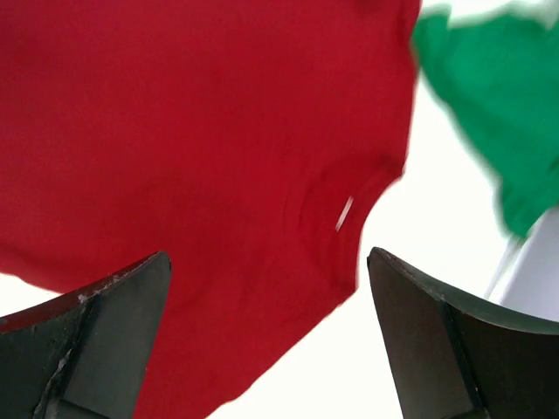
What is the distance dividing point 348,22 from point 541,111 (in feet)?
0.741

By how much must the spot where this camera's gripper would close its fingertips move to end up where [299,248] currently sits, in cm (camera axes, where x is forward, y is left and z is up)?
(22.8, -2.4, -2.0)

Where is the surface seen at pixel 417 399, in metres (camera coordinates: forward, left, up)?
(0.098, -0.039, -0.054)

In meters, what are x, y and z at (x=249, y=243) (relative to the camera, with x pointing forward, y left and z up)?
(0.373, 0.035, -0.034)

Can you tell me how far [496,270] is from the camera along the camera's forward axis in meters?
0.402

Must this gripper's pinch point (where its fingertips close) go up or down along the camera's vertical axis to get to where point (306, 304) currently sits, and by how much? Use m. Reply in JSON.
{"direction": "down", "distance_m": 0.083}

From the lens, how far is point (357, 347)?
394 mm

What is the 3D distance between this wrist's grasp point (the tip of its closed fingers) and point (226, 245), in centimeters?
22.9

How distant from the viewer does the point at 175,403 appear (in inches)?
14.94

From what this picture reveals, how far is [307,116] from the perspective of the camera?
369 millimetres

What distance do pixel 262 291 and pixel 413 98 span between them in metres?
0.269

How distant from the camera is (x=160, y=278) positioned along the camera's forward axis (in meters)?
0.137

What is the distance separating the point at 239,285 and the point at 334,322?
0.379 feet

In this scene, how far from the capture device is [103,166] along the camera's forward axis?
0.361 metres

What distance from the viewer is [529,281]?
0.417 m

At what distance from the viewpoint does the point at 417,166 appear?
0.386 metres

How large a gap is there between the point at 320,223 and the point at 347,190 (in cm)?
4.7

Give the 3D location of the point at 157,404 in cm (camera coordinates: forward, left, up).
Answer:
(37.8, 13.7, -21.3)

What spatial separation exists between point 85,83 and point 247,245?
0.241 metres

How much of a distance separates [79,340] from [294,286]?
0.307 metres

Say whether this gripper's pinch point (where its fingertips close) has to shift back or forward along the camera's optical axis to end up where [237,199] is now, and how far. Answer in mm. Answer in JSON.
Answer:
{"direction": "forward", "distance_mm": 220}

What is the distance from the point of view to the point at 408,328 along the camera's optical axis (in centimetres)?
10.5
